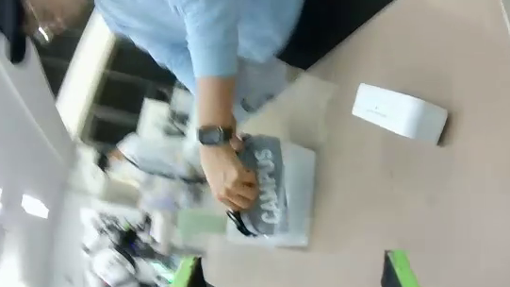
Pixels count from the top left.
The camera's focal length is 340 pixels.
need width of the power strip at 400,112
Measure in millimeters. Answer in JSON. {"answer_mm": 48}
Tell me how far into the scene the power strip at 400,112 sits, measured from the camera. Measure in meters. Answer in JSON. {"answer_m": 0.393}
